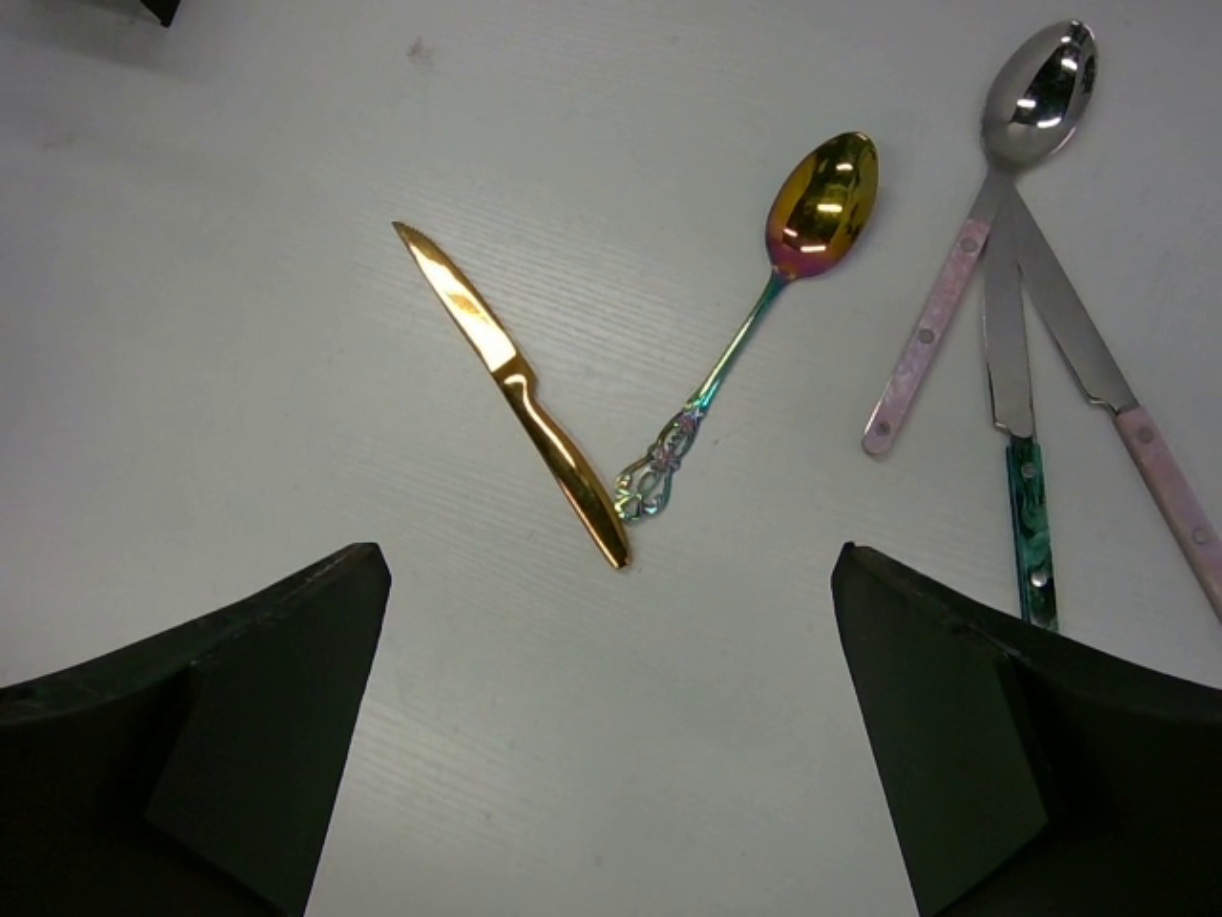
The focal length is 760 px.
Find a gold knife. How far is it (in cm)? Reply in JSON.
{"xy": [512, 392], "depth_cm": 37.0}
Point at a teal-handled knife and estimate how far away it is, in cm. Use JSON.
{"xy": [1022, 459], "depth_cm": 32.2}
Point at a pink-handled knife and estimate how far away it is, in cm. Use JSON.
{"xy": [1146, 449], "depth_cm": 31.4}
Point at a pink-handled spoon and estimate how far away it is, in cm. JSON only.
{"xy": [1041, 86], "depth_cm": 32.6}
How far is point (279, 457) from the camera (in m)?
0.390
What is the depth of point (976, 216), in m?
0.342
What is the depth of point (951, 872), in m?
0.097
